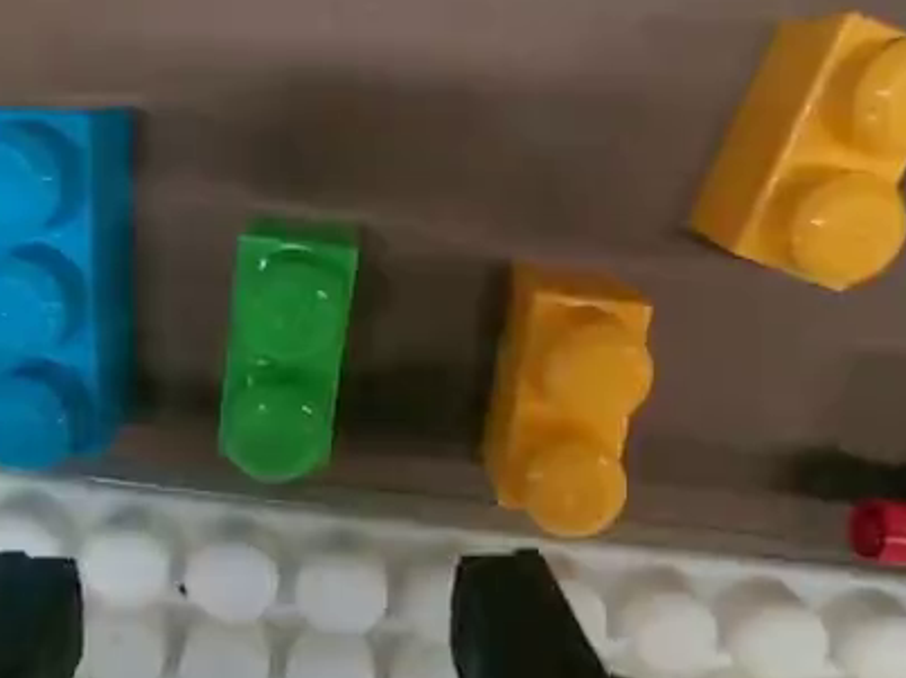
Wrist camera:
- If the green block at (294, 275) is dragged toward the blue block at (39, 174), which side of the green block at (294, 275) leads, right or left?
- Left.
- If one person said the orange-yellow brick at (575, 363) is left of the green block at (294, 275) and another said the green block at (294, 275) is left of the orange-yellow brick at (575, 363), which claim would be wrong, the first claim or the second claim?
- The first claim.
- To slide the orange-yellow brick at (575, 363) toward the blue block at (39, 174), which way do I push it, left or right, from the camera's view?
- Left.
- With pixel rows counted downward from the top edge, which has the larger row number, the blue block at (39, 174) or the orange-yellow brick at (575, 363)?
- The orange-yellow brick.
